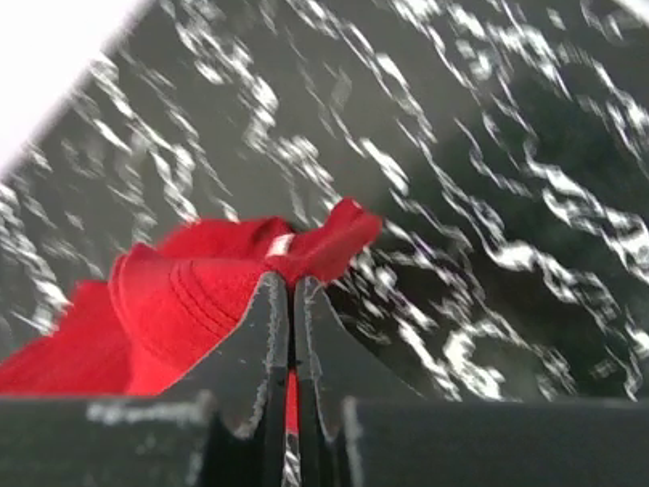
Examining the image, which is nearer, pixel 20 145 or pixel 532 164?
pixel 532 164

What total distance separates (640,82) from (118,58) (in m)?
0.520

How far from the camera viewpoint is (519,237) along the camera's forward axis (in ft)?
1.539

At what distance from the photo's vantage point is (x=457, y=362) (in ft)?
1.576

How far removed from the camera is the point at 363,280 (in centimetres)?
52.1

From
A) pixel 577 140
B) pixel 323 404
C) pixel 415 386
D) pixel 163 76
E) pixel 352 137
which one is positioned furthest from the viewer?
pixel 163 76

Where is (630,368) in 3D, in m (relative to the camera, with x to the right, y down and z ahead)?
(0.203, 0.083, 0.429)

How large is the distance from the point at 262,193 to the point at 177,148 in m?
0.117

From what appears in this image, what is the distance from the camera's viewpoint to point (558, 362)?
1.473ft

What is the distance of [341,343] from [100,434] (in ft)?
0.232

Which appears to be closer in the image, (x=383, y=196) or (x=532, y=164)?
(x=532, y=164)

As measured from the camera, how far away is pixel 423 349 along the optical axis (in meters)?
0.493

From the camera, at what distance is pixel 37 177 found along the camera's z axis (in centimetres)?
72.0

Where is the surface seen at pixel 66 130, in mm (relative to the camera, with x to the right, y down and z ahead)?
(-297, -130, 706)

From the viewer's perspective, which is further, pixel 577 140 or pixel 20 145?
pixel 20 145

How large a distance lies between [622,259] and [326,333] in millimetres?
386

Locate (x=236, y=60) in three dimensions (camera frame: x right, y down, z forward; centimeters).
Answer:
(-8.6, -18.0, 60.5)

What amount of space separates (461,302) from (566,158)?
13.1cm

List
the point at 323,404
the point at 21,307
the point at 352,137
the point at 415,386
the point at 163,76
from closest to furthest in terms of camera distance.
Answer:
the point at 323,404 < the point at 415,386 < the point at 352,137 < the point at 163,76 < the point at 21,307

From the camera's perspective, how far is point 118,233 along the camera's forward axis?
0.652 metres

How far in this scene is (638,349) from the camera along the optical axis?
1.401ft

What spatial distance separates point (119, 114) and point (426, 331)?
1.335 feet

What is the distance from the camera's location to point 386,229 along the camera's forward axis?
1.695ft
